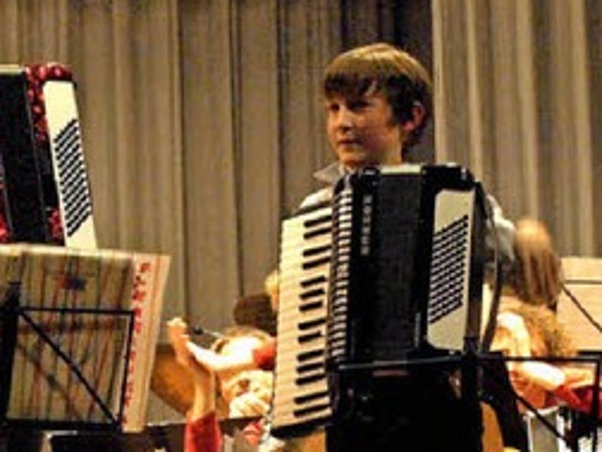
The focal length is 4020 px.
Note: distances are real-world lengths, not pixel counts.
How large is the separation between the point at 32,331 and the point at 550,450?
4995 mm

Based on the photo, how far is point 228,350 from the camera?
10.9 m

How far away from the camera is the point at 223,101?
18831 millimetres

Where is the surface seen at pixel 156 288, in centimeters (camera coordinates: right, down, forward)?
(-28, 12, 778)

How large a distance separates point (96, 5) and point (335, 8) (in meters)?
1.18

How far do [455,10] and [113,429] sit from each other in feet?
30.0

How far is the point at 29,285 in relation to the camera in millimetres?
7543

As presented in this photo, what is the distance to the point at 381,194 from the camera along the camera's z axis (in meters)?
8.54

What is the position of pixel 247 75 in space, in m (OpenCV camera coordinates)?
(-0.25, -0.71, 18.96)

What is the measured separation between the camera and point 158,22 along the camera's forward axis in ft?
61.4

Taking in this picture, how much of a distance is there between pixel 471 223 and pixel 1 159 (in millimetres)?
1090

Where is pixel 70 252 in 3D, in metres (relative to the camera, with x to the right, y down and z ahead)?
(-0.43, 0.05, 7.55)

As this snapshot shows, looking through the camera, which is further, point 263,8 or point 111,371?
point 263,8

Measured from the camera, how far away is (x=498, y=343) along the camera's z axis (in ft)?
39.4

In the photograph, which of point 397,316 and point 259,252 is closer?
point 397,316

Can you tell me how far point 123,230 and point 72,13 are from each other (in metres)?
1.03

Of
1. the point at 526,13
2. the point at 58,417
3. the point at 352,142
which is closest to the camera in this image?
the point at 58,417

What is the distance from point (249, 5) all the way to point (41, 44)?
1.04 meters

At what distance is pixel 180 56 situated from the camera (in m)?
18.8

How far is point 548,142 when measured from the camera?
53.6 ft

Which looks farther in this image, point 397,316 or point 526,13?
point 526,13

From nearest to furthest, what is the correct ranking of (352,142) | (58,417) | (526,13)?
1. (58,417)
2. (352,142)
3. (526,13)

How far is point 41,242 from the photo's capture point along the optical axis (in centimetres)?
804
